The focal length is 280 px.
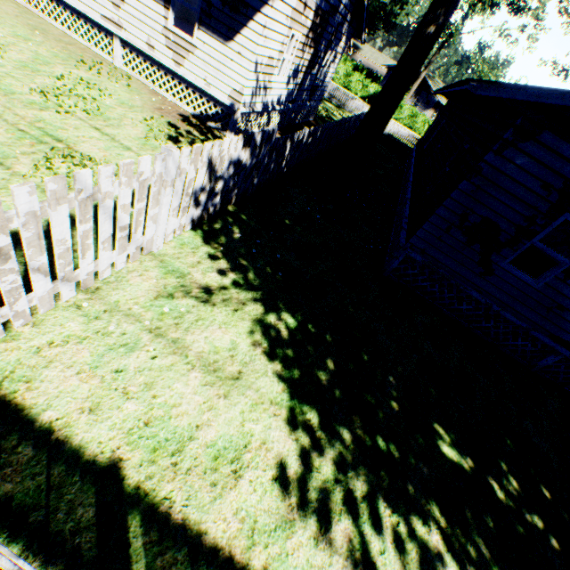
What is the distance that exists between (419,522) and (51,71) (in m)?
13.5

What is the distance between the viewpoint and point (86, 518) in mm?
2695

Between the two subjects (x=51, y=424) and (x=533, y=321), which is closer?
(x=51, y=424)

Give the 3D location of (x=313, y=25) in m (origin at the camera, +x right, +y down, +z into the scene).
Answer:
(1.07, -9.88, 10.84)

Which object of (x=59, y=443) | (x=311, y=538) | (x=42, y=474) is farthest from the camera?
(x=311, y=538)

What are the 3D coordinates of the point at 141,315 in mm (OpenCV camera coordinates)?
(-2176, 465, 4312)

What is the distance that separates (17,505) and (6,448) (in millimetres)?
541

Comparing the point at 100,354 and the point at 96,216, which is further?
the point at 96,216

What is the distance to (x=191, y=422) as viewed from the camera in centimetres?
362

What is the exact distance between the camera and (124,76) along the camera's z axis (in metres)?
10.3

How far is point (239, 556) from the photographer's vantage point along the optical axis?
117 inches

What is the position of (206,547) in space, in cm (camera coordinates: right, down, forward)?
(-80, 267, 290)

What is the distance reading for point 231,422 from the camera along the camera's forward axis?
3.82 metres

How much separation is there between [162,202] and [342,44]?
16.0 m

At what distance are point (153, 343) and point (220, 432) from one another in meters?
1.56

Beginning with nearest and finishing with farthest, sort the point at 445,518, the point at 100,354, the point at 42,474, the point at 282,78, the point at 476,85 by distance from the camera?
the point at 42,474 < the point at 100,354 < the point at 445,518 < the point at 476,85 < the point at 282,78

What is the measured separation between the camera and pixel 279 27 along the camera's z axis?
895cm

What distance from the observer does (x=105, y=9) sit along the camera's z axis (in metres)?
9.62

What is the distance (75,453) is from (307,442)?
2785mm

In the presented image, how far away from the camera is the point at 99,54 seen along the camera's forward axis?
10688 millimetres

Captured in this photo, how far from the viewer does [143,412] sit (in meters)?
3.47

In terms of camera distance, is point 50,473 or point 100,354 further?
point 100,354

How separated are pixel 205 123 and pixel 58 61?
4.54m
